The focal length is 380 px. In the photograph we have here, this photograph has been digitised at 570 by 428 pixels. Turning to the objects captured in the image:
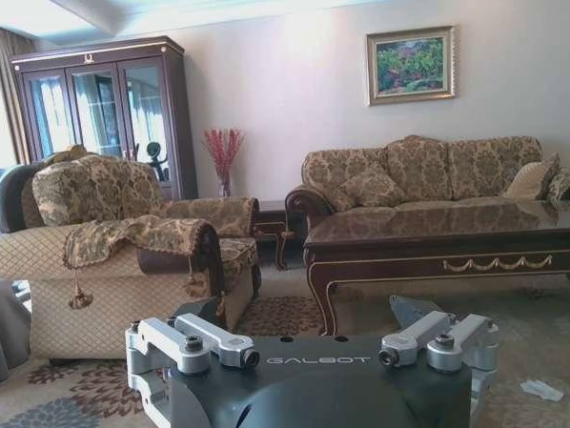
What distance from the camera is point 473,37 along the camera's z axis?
3.407 meters

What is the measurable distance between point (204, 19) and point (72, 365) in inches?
128.01

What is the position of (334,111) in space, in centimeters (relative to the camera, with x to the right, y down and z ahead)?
(47.4, -99.7, 364.6)

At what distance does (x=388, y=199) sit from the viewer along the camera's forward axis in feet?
10.232

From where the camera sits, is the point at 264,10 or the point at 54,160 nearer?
the point at 54,160

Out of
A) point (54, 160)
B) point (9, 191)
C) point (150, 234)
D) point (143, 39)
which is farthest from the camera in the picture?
point (143, 39)

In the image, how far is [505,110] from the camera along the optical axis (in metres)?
3.456

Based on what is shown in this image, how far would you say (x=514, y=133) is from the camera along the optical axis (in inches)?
136.80

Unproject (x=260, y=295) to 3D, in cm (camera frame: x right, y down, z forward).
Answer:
(-16.6, 55.1, 255.3)

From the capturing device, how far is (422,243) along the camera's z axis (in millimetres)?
1637

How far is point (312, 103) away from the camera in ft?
12.008

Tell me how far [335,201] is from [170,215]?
4.150 ft

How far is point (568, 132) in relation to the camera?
134.42 inches

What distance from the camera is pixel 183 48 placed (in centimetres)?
373.0

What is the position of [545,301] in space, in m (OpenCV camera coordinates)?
(1.447, 0.487, 2.058)

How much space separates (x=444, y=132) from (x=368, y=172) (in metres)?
0.918

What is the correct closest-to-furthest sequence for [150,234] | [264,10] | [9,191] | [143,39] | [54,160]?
[150,234]
[9,191]
[54,160]
[143,39]
[264,10]

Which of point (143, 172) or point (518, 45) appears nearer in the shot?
point (143, 172)

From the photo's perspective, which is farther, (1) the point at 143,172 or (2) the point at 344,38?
(2) the point at 344,38

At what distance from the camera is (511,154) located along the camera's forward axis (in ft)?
10.473

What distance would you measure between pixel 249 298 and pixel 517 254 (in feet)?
4.779

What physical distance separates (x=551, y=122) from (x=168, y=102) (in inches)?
138.27

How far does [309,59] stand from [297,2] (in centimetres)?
53.3
